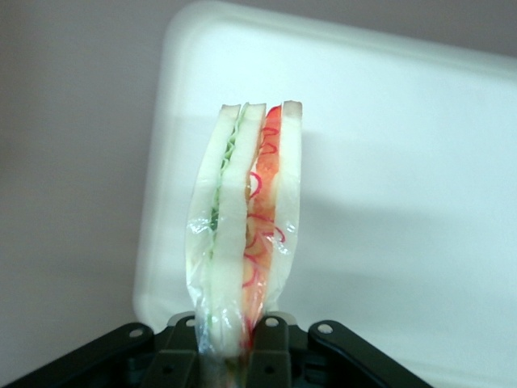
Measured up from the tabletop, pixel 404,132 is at 0.000 metres.
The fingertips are 0.097 metres off the tabletop.
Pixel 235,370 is 0.153 metres above the tabletop.
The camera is 0.248 metres above the tabletop.
